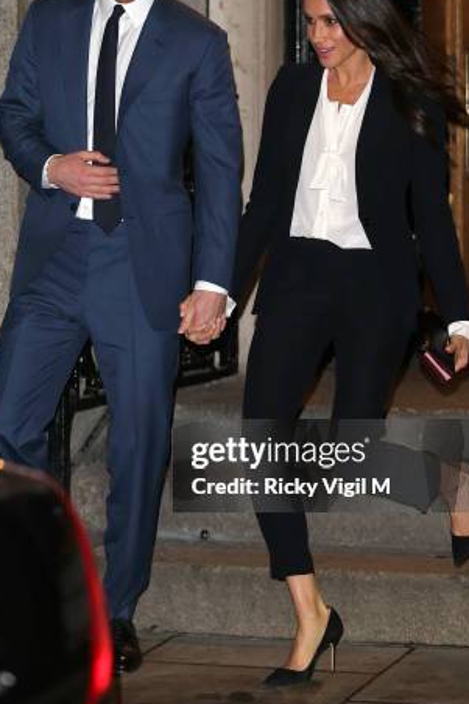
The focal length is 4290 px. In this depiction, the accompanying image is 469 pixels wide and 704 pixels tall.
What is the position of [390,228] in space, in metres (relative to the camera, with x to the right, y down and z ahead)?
(0.44, -0.35, 12.19)

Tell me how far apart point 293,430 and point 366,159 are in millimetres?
819

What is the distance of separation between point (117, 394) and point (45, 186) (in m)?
0.66

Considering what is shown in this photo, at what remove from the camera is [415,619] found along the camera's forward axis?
13.3m

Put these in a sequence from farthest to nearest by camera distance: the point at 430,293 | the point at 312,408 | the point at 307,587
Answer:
the point at 430,293 > the point at 312,408 > the point at 307,587

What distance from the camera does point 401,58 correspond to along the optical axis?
40.0ft

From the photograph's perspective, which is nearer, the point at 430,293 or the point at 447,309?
the point at 447,309

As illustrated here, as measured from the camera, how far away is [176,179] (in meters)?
12.5

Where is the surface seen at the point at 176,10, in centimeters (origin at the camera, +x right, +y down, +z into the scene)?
(-17, -100, 1255)

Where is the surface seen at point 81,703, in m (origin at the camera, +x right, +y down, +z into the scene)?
(-0.20, 0.45, 5.51)

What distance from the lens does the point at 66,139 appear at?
12441mm

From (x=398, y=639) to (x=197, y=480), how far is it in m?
1.81

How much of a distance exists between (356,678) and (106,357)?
118 centimetres

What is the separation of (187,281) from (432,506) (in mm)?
2114

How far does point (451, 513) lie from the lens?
13.3m

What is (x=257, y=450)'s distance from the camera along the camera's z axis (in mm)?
12261

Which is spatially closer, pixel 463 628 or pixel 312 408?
pixel 463 628

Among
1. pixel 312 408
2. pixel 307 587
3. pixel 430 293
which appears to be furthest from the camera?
pixel 430 293

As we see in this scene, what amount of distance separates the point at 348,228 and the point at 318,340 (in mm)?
347

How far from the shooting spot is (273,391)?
12228mm

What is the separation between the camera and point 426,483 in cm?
1306

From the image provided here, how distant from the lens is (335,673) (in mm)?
12627
